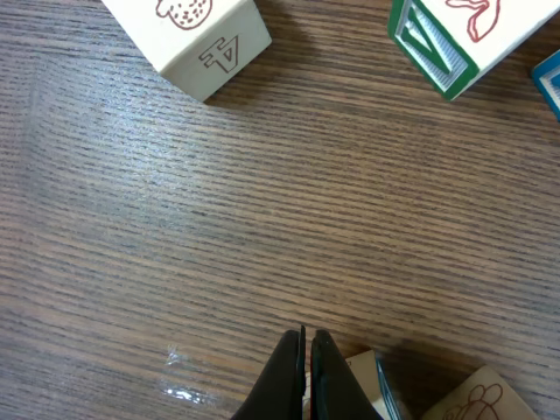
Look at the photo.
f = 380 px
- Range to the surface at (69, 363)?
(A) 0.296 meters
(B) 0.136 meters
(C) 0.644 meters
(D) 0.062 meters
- B
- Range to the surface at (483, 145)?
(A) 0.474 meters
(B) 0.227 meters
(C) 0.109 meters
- C
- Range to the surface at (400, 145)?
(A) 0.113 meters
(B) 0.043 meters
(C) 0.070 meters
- A
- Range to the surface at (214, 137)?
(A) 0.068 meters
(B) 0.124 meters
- B
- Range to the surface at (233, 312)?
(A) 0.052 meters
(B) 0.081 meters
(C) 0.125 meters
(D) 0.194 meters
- C
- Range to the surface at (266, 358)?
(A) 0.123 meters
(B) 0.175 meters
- A
